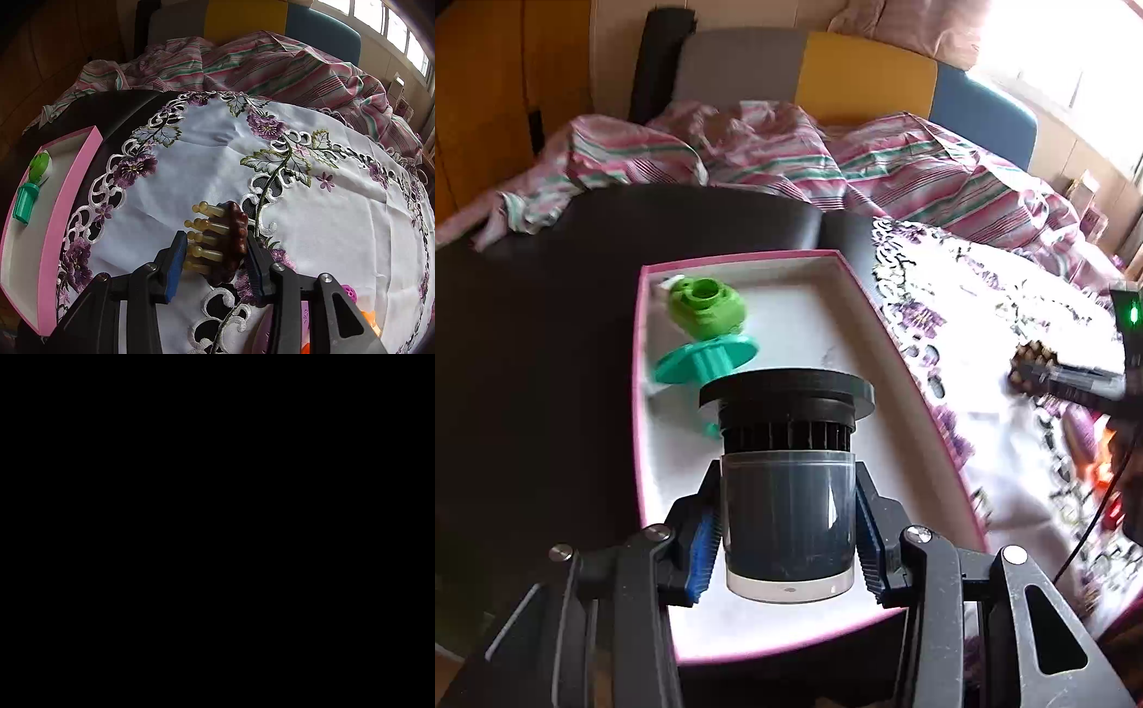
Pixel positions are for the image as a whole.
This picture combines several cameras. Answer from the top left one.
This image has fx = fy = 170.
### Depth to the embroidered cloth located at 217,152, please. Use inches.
8.1 inches

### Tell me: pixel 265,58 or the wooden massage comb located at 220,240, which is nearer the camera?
the wooden massage comb located at 220,240

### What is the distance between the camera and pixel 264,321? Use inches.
3.9 inches

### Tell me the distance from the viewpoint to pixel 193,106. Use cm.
26.5 centimeters

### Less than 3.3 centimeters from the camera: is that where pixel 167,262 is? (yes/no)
no

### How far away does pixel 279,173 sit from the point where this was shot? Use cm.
19.1 centimeters

